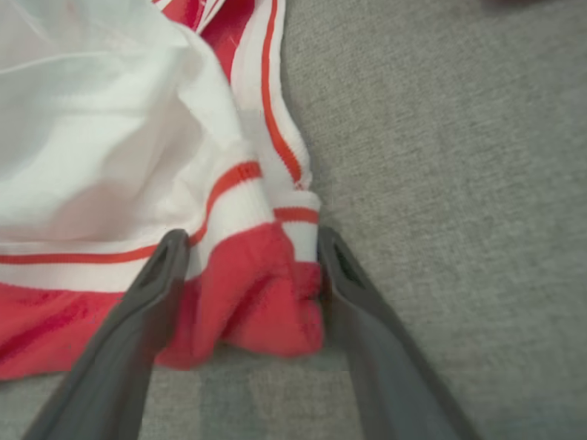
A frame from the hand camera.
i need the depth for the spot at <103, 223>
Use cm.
10.9
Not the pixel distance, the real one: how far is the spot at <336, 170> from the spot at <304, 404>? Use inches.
2.4
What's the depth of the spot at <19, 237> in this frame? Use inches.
4.2
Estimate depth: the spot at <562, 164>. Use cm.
8.3
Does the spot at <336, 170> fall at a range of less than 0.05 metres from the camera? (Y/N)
N
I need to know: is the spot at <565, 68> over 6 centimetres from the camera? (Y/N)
Y
